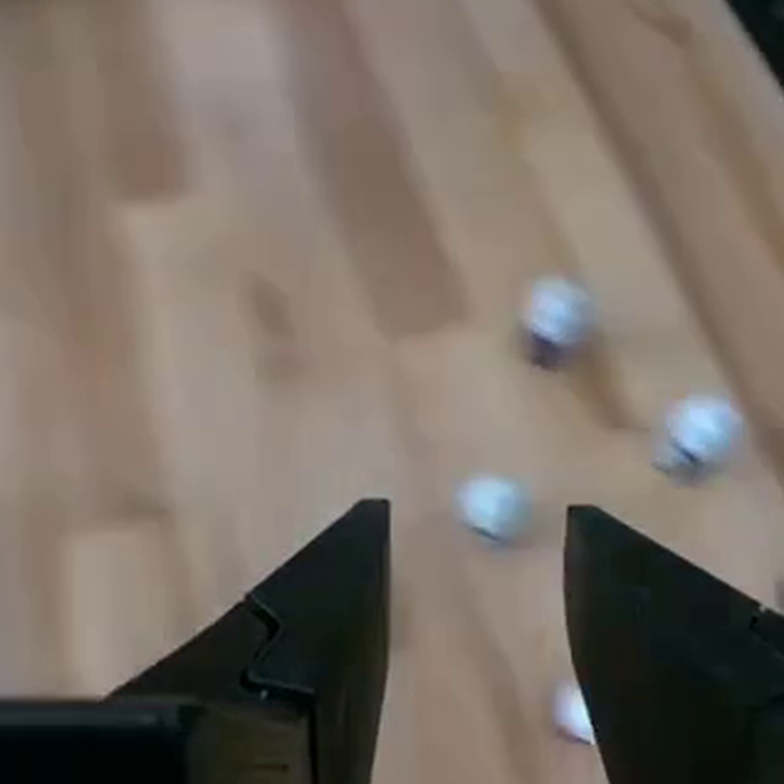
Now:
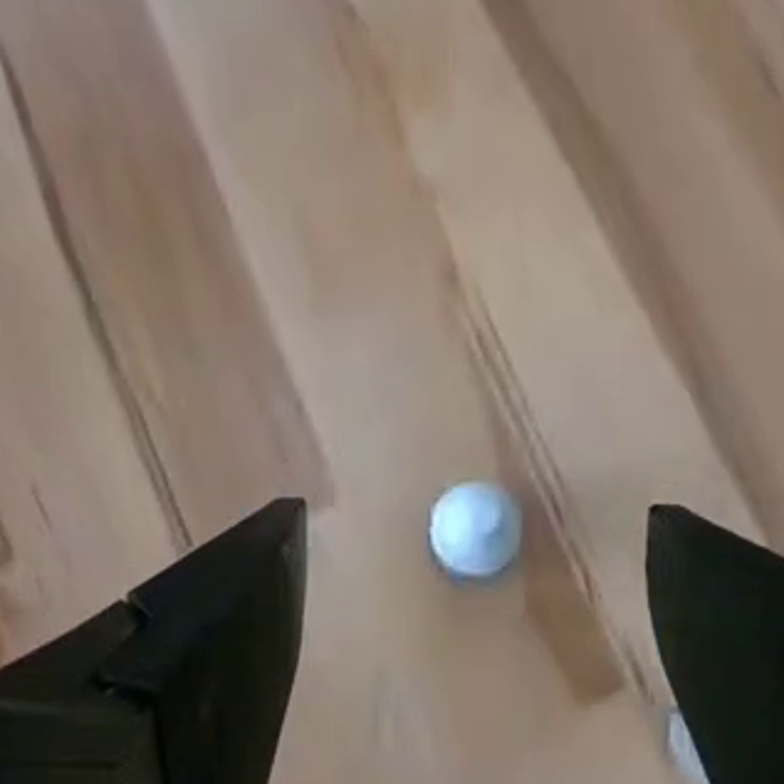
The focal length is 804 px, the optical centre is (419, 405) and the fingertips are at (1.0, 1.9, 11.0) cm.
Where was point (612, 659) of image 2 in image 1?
[628, 411]
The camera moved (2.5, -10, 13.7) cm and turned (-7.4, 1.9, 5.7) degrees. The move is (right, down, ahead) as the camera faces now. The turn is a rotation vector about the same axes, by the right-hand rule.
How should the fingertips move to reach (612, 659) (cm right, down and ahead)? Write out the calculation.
Match in image 1: (628, 411)
Lens distortion: small
Corrected for the turn = (628, 411) rotated by (7.4, -1.9, -5.7) degrees = (596, 288)
Shift in y = 288 - 659 = -371 px
Pixels from centre = 288 - 405 = -117 px
Depth = (focal length * move down - pixels from centre * move ahead) / shift = (804 * (-10) - (-117) * 13.7) / (-371) = (-8040 - (-1602.9)) / (-371) = -6437.1 / (-371) = 17.4 cm
Right of the camera = (x - centre x) * depth / focal length = (612 - 419) * 17.4 / 804 = 4.2 cm
Down from the camera = (y - centre y) * depth / focal length = (659 - 405) * 17.4 / 804 = 5.5 cm
Offset = (right, down, depth) - fingertips = (4.2, 5.5, 17.4) - (1.0, 1.9, 11.0) = (3.2, 3.6, 6.4) cm
Between the fingers? no
